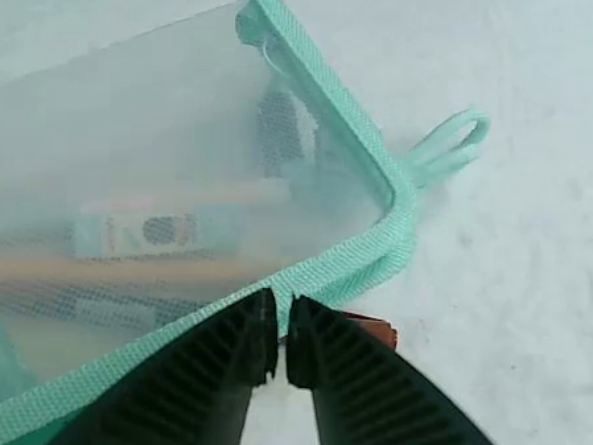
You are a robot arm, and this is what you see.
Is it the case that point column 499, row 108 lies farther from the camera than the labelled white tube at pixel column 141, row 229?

Yes.

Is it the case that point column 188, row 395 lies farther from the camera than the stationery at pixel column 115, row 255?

No.

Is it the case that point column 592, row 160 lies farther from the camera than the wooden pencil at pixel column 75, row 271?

Yes.

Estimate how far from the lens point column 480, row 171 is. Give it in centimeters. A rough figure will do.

26 cm.

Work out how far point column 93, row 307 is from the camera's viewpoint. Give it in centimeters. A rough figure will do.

21 cm.

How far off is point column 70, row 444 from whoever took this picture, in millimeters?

87 mm.

